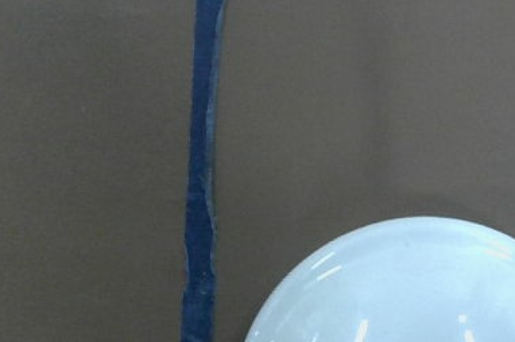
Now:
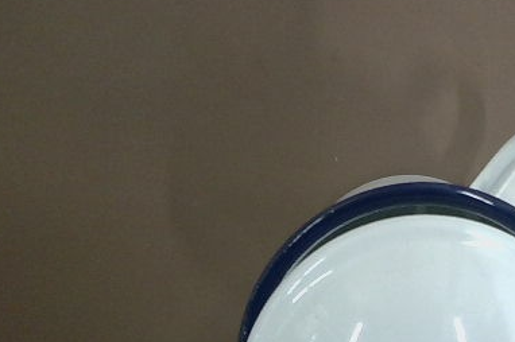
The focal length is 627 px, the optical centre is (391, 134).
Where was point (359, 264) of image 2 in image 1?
moved
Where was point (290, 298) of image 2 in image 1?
moved
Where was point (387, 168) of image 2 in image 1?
out of view
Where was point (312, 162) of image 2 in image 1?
out of view
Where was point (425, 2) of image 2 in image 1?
out of view
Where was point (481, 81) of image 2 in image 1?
out of view
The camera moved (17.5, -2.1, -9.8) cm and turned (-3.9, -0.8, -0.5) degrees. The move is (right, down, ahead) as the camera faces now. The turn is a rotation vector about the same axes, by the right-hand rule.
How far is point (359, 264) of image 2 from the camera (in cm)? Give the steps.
Match in image 1: it moved, so can't triangulate
Depth: about 15.5 cm
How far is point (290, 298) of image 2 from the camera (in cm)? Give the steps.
Match in image 1: it moved, so can't triangulate
Depth: about 15.7 cm
